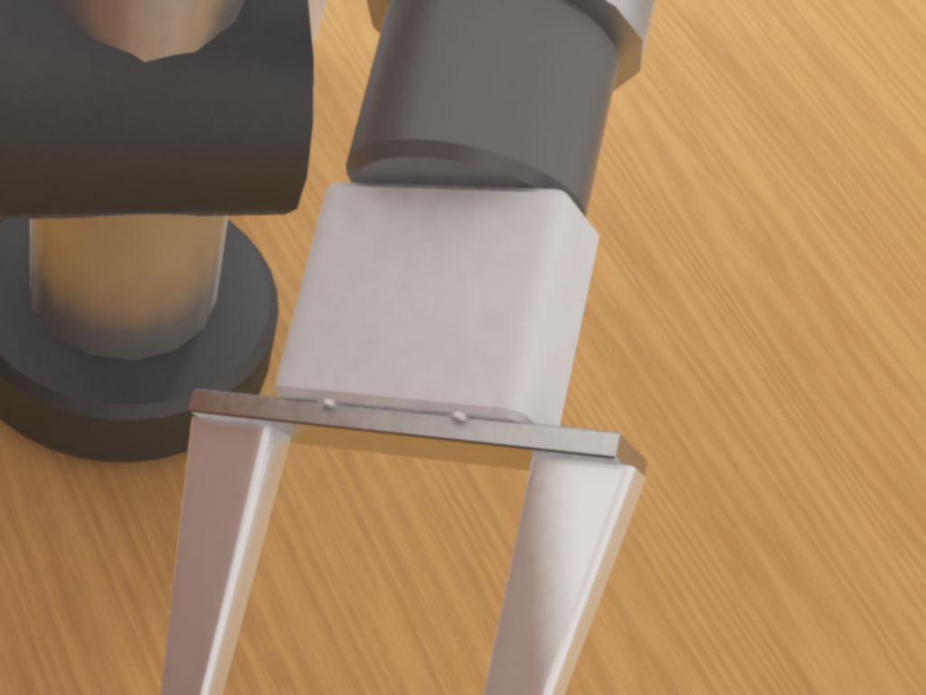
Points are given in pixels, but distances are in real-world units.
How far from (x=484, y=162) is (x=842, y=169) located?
0.497 m

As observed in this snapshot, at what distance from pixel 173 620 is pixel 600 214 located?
1.406 ft

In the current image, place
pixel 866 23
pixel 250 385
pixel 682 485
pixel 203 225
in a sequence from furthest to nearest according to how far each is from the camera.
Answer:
pixel 866 23 > pixel 682 485 > pixel 250 385 > pixel 203 225

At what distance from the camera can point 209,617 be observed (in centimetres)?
37.6

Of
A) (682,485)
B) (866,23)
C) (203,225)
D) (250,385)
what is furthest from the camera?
(866,23)

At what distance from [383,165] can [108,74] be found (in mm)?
160

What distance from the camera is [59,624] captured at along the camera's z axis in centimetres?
57.4

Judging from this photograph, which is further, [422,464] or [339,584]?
[422,464]

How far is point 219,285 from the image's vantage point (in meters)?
0.643

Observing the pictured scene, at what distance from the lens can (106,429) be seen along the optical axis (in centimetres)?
60.1

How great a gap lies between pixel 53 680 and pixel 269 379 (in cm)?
15.7

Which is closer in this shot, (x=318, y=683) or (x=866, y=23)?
(x=318, y=683)

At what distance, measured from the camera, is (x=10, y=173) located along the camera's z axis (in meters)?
0.509

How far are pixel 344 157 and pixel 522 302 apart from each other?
0.407 metres

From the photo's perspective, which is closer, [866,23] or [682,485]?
[682,485]

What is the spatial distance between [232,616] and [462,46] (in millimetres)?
143

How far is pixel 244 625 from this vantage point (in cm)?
58.9

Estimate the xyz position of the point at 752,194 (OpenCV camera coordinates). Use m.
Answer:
(0.143, -0.076, 0.799)

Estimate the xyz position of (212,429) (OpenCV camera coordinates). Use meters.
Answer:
(-0.061, 0.020, 0.393)

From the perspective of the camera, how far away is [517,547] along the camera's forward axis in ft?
1.151

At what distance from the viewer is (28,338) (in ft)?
1.992

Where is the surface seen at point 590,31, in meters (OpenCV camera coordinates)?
(0.030, -0.075, 0.385)

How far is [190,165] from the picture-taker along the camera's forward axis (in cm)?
52.4
